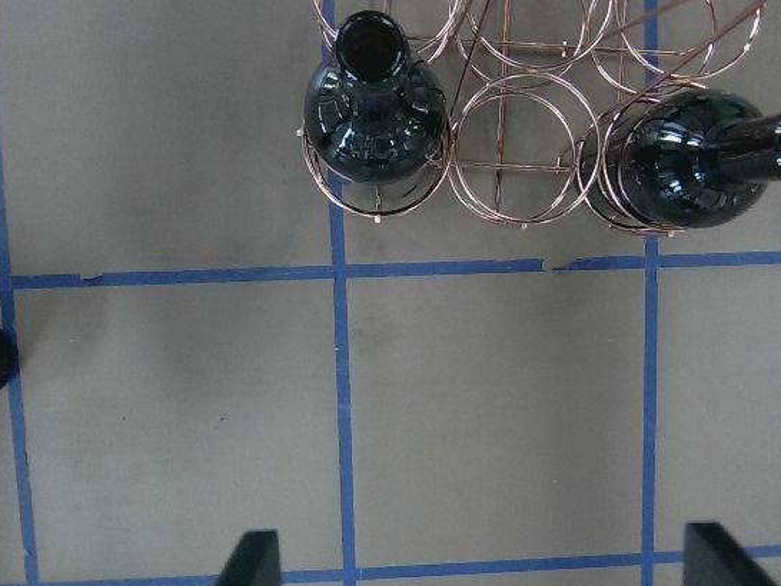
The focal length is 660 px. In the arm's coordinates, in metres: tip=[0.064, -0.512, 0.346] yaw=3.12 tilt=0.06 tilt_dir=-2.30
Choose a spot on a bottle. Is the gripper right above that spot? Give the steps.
Bottle: at (375, 112)
Going straight down, the gripper lands at: (427, 352)
Offset right in the image ≈ -0.028 m
Offset up in the image ≈ 0.133 m
Image right, in the arm's axes = (cos(yaw), sin(yaw)) = (cos(3.12), sin(3.12)) = (-1.000, 0.022)
Image up, in the arm's axes = (-sin(yaw), cos(yaw)) = (-0.022, -1.000)
Move = offset right * image right + offset up * image up = -0.028 * (-1.000, 0.022) + 0.133 * (-0.022, -1.000) = (0.025, -0.134) m
New position = tip + move = (0.064, -0.512) + (0.025, -0.134) = (0.089, -0.646) m
Distance to move = sqrt(0.025^2 + (-0.134)^2) = 0.136 m
Lined up (within 0.02 m)? 0.136 >= 0.02, so no
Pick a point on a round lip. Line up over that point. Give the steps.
Round lip: at (372, 22)
Going straight down, the gripper lands at: (427, 352)
Offset right in the image ≈ -0.027 m
Offset up in the image ≈ 0.153 m
Image right, in the arm's axes = (cos(yaw), sin(yaw)) = (cos(3.12), sin(3.12)) = (-1.000, 0.022)
Image up, in the arm's axes = (-sin(yaw), cos(yaw)) = (-0.022, -1.000)
Move = offset right * image right + offset up * image up = -0.027 * (-1.000, 0.022) + 0.153 * (-0.022, -1.000) = (0.024, -0.154) m
New position = tip + move = (0.064, -0.512) + (0.024, -0.154) = (0.088, -0.666) m
Distance to move = sqrt(0.024^2 + (-0.154)^2) = 0.156 m
Already lined up (within 0.02 m)? 0.156 >= 0.02, so no
